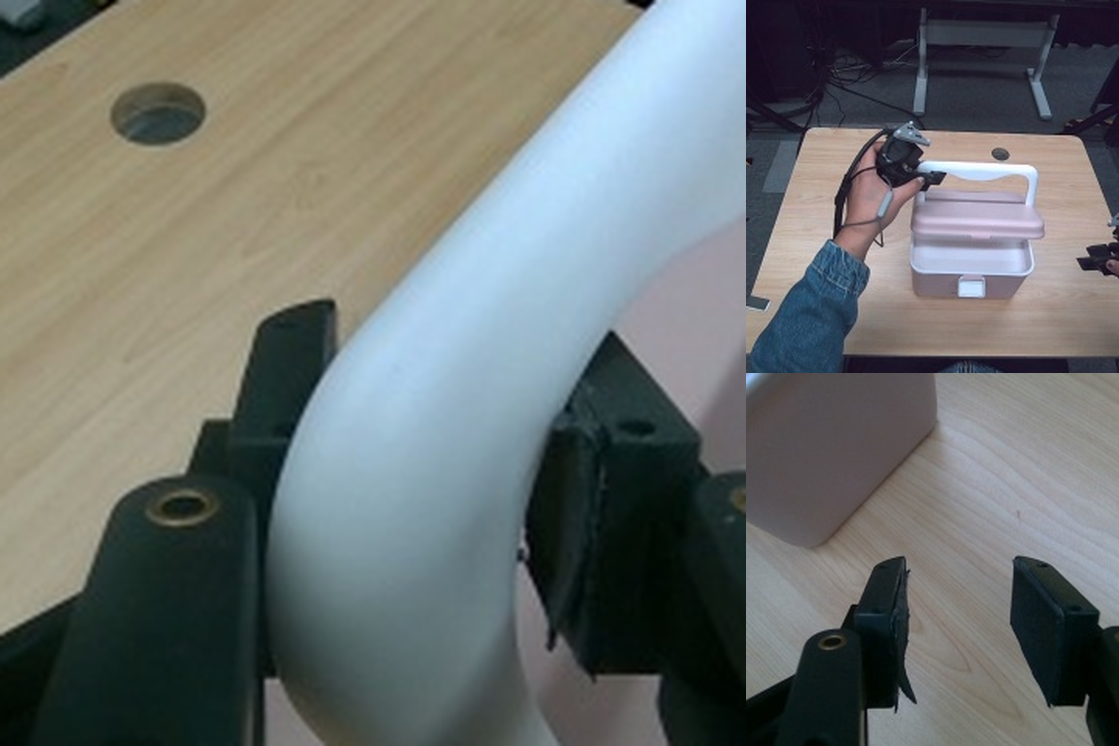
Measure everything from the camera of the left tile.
How far is point [310, 499] from me, looking through this camera? Tell me briefly.
The camera is 80 millimeters from point [310, 499].

Please tell me the depth of point [629, 644] as seen from the camera. Tell me briefly.
It's 88 millimeters away.

How big is the depth gap between point [435, 207] and point [357, 420]? Tell me briefly.
It's 347 millimeters farther away.

Need the farther of point [203, 352] and point [96, 68] from the camera. Tell me briefly.
That would be point [96, 68].

